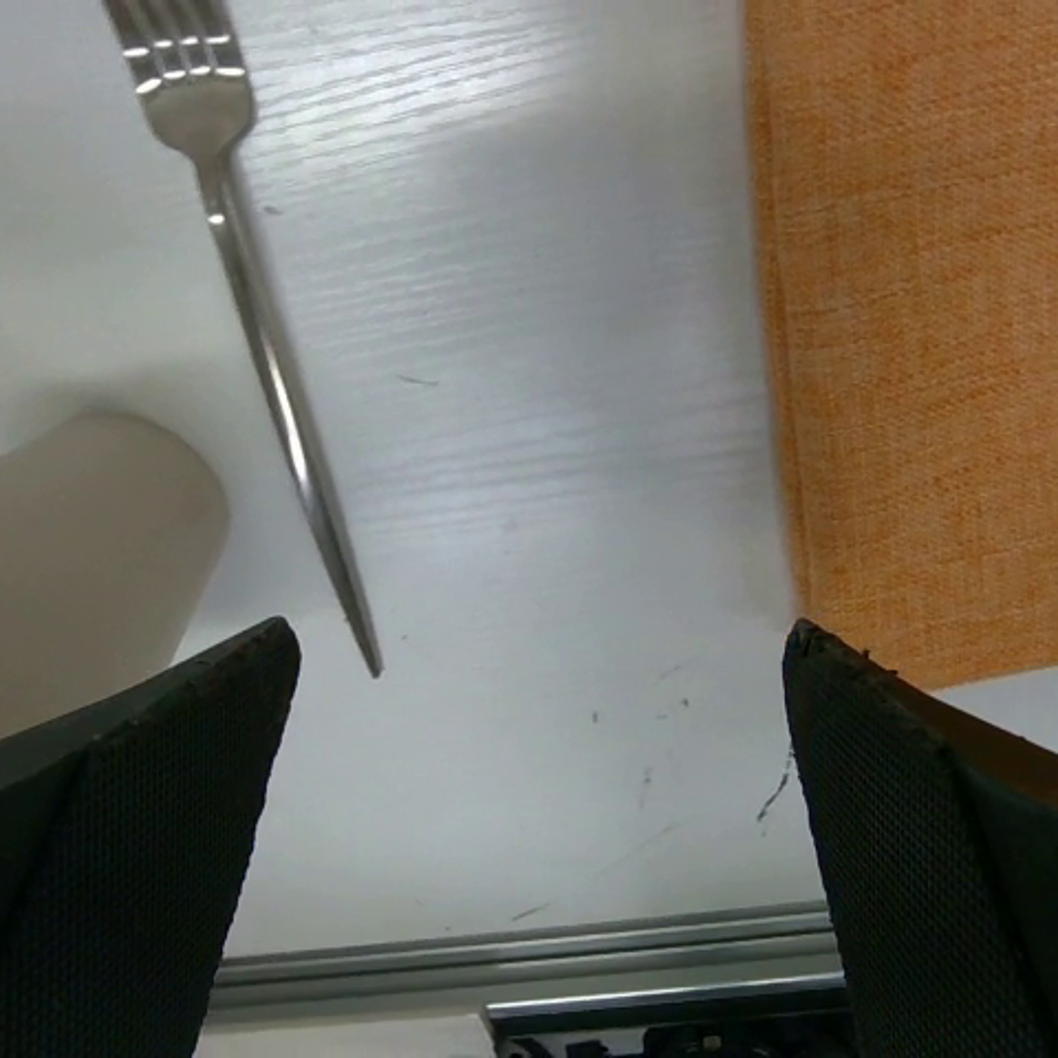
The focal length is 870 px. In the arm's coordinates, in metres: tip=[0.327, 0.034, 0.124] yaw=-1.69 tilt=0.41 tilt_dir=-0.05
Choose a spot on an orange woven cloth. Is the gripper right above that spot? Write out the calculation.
Orange woven cloth: pixel (1017, 232)
Spot straight below the gripper: (562, 418)
Offset right in the picture ≈ 0.110 m
Offset up in the picture ≈ 0.055 m
Picture right, in the arm's axes = (cos(yaw), sin(yaw)) = (cos(-1.69), sin(-1.69)) = (-0.119, -0.993)
Picture up, in the arm's axes = (-sin(yaw), cos(yaw)) = (0.993, -0.119)
Move = offset right × picture right + offset up × picture up = 0.110 × (-0.119, -0.993) + 0.055 × (0.993, -0.119) = (0.042, -0.116) m
New position = tip + move = (0.327, 0.034) + (0.042, -0.116) = (0.369, -0.082) m
Length of the move = √(0.042² + (-0.116)²) = 0.123 m
Lined up (within 0.02 m)? 0.123 ≥ 0.02, so no
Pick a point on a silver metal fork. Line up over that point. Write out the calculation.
Silver metal fork: pixel (179, 42)
Spot straight below the gripper: (562, 418)
Offset right in the picture ≈ -0.089 m
Offset up in the picture ≈ 0.095 m
Picture right, in the arm's axes = (cos(yaw), sin(yaw)) = (cos(-1.69), sin(-1.69)) = (-0.119, -0.993)
Picture up, in the arm's axes = (-sin(yaw), cos(yaw)) = (0.993, -0.119)
Move = offset right × picture right + offset up × picture up = -0.089 × (-0.119, -0.993) + 0.095 × (0.993, -0.119) = (0.105, 0.077) m
New position = tip + move = (0.327, 0.034) + (0.105, 0.077) = (0.432, 0.111) m
Length of the move = √(0.105² + 0.077²) = 0.130 m
Lined up before the move (within 0.02 m)? 0.130 ≥ 0.02, so no
